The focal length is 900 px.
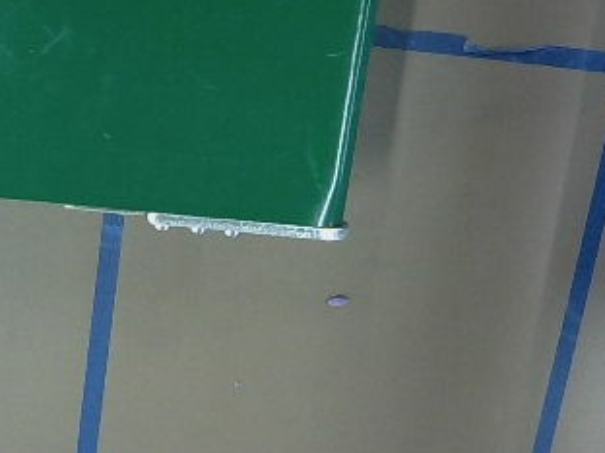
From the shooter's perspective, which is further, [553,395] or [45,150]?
[553,395]

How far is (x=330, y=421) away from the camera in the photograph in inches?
18.57

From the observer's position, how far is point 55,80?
0.325 meters

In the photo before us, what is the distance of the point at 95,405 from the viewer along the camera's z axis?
0.442 meters

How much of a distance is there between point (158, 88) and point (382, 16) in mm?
130

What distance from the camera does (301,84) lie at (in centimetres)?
34.7

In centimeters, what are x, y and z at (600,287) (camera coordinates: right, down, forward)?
(15.0, 3.0, 48.1)

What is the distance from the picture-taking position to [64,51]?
1.059 feet

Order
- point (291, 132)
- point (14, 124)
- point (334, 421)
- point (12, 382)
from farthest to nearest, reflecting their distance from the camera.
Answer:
point (334, 421)
point (12, 382)
point (291, 132)
point (14, 124)

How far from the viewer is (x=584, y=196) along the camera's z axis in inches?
18.27

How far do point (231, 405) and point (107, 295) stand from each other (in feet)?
0.283

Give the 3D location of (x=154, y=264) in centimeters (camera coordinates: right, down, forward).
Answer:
(-7.1, 1.8, 42.7)

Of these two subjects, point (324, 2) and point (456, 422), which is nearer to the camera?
point (324, 2)

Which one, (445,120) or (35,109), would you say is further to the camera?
(445,120)

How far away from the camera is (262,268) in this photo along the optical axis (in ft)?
1.440

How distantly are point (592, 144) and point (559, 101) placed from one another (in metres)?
0.029

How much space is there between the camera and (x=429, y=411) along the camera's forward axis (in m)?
0.482

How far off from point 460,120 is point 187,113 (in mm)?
155

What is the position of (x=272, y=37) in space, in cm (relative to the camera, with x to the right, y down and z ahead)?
(-1.1, -7.2, 34.0)

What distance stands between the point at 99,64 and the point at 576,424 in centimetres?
32.5

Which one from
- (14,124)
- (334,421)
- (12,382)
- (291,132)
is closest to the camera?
(14,124)

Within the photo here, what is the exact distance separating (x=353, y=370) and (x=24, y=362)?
16.4 centimetres

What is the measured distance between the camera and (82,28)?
32.2 cm
